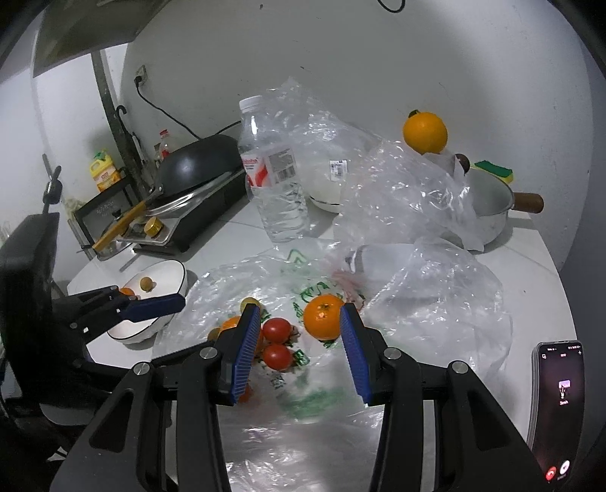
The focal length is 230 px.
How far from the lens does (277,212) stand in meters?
0.316

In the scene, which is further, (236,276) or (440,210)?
(236,276)

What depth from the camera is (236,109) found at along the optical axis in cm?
62.2

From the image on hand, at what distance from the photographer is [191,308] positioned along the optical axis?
0.246 meters

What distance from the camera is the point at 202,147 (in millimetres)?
517

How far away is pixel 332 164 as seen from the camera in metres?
0.364

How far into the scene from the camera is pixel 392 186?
18.7 cm

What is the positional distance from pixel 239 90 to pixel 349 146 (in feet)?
1.549

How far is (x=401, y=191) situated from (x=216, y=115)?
28.69 inches

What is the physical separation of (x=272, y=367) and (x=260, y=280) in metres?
0.116

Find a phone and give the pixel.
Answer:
(557,409)

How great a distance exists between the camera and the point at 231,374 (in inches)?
2.74

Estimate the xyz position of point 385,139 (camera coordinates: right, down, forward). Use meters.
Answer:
(0.211, -0.266, 0.503)

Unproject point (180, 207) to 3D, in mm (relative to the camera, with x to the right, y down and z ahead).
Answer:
(-254, -85, 446)

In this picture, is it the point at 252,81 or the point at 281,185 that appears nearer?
the point at 281,185

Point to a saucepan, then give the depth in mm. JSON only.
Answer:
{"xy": [489, 204], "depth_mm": 248}

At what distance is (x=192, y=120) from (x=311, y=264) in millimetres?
800

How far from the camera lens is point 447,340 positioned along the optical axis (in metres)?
0.144

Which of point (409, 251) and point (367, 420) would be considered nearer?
point (367, 420)
